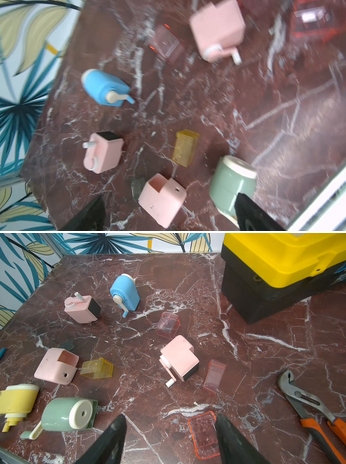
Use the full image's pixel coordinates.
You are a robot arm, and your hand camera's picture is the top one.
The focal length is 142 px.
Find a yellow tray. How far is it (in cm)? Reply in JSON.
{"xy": [184, 148], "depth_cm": 26.9}
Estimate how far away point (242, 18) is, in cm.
22.9
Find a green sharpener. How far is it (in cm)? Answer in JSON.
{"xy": [231, 184], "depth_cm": 20.4}
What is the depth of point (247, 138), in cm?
27.1
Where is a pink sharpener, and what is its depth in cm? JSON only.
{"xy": [162, 203], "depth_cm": 27.3}
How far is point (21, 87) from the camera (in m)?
0.455
